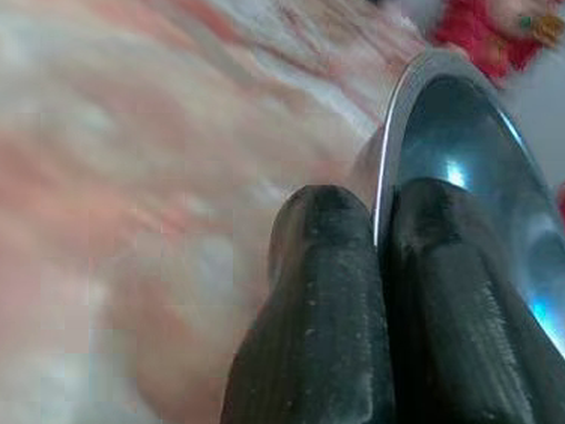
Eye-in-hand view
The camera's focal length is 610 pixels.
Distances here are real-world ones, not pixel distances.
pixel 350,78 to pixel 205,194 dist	10.7 inches
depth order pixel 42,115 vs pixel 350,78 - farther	Pixel 350,78
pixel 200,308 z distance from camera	9.4 inches
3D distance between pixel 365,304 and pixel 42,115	9.3 inches
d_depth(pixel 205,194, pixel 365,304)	8.9 inches
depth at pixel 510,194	8.3 inches
